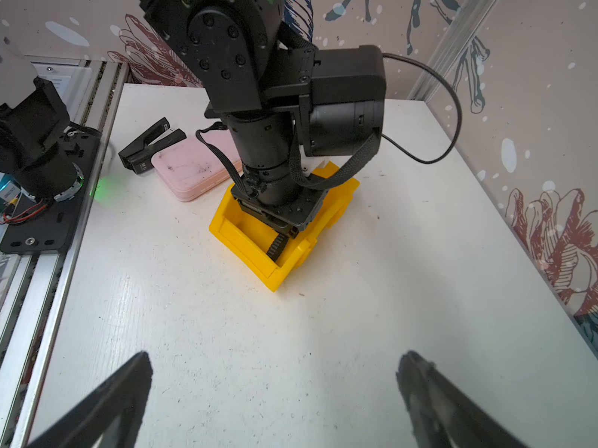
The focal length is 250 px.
Find the bin. Give the pixel, then the depth in millimetres. If it isn't there, say "NOT_FOUND".
(249, 248), 314 mm
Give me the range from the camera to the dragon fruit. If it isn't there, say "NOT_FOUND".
NOT_FOUND
how about the spot at pixel (230, 374), is it farther than 700 mm from the camera
(yes/no)
no
